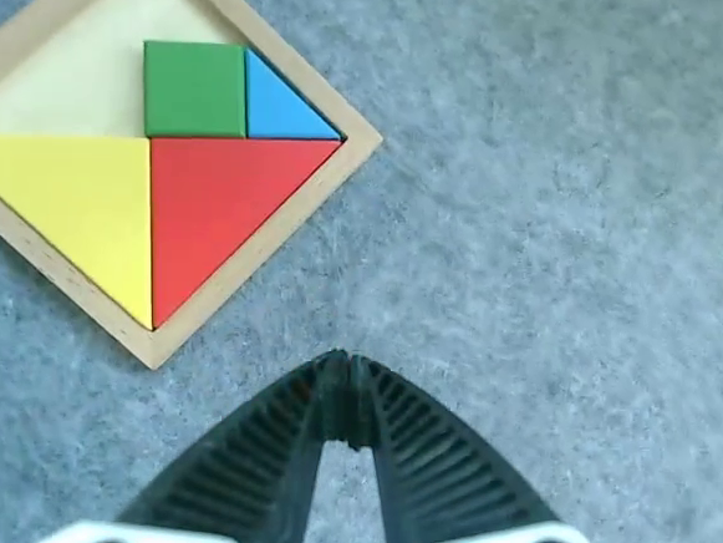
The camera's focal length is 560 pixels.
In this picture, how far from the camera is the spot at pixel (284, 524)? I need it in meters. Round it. 0.08
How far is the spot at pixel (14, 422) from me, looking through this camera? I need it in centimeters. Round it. 20
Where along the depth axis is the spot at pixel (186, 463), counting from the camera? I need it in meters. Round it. 0.09
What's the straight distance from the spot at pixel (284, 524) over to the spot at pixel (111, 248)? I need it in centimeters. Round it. 14
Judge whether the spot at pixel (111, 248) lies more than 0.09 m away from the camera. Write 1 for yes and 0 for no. 1
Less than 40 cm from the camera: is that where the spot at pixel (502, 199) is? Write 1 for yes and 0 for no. 1
